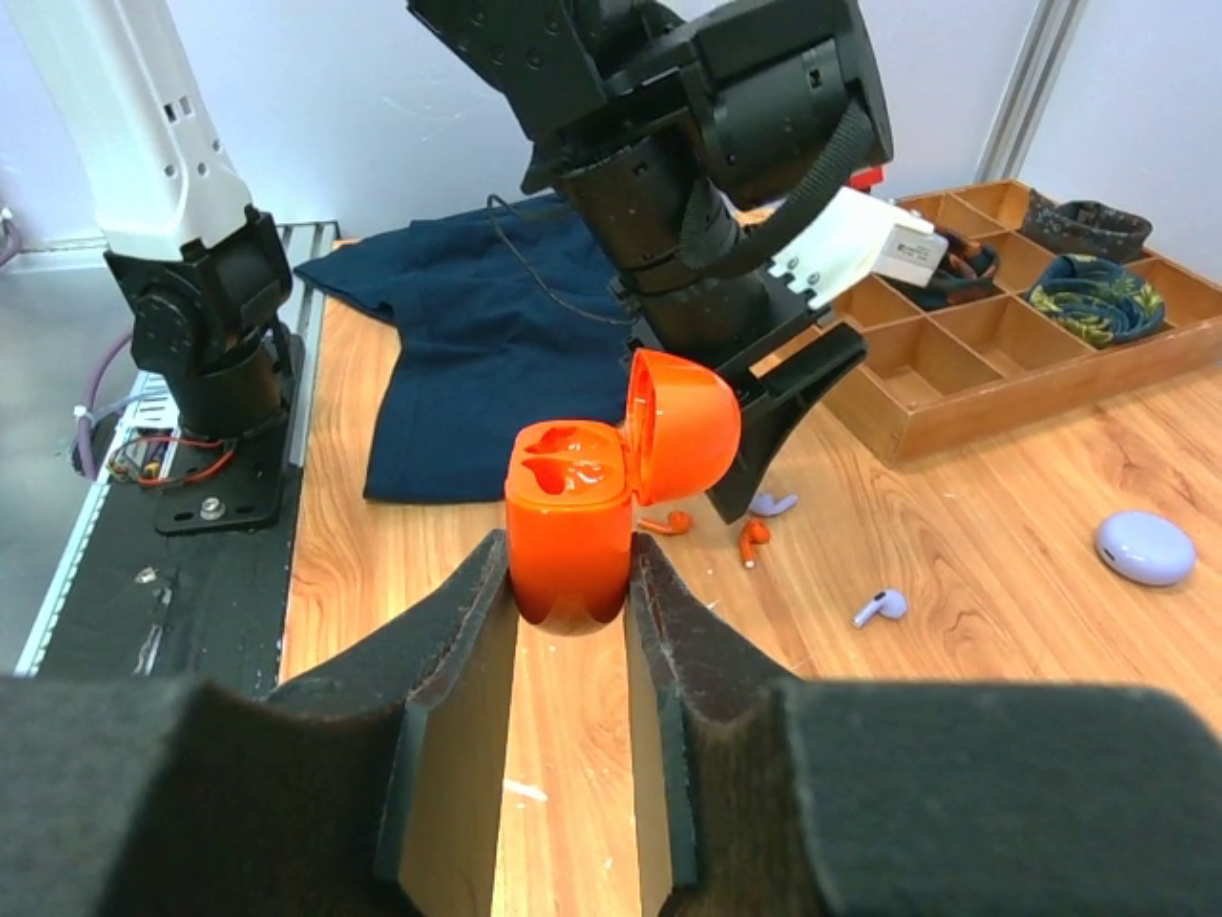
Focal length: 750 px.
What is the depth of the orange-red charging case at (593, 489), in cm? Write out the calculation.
True span ≈ 4.7 cm
Endpoints: (514, 594), (690, 363)
Apparent span = √((690 - 514)² + (594 - 363)²) = 290 px
Depth = focal length × true span / apparent span = 750 × 4.7 / 290 = 12.2 cm
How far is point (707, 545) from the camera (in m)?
0.444
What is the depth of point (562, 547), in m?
0.112
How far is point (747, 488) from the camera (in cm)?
39.3
